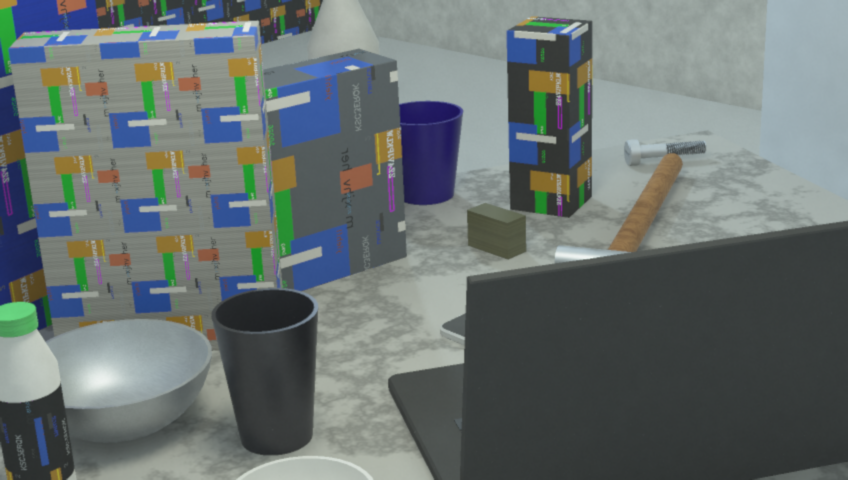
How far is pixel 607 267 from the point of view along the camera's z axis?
83.9cm

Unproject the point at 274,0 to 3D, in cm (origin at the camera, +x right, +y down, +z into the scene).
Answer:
(-61.5, -98.5, 565.9)

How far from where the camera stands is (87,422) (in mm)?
1020

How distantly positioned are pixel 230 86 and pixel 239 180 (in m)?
0.081

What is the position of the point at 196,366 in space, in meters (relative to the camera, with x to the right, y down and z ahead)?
(-0.185, 0.103, 1.117)

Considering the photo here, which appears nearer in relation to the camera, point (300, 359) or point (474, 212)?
point (300, 359)

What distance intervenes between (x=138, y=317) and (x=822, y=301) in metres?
0.588

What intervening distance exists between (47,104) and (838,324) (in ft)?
2.096

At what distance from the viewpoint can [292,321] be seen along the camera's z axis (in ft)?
3.487

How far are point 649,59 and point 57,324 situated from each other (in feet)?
12.546

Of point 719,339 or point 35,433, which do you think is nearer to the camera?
point 719,339

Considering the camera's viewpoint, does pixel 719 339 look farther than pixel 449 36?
No

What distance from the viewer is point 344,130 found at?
4.251 ft

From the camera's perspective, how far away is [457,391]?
1.098 meters

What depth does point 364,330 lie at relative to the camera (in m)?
1.235

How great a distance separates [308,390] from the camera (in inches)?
40.71

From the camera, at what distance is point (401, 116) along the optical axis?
1.549 metres
